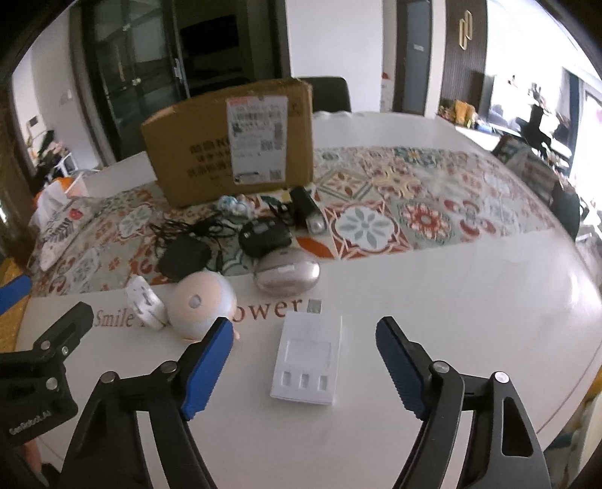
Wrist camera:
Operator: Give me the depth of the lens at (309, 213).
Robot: That's 10.2 in.
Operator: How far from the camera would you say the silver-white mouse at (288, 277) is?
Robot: It's 8.1 in away.
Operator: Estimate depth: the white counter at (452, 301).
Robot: That's 8.1 in.
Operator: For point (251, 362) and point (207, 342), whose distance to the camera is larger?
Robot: Point (251, 362) is the more distant one.
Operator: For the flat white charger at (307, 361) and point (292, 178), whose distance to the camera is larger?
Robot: Point (292, 178) is further.
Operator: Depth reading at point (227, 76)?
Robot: 88.8 in, roughly.
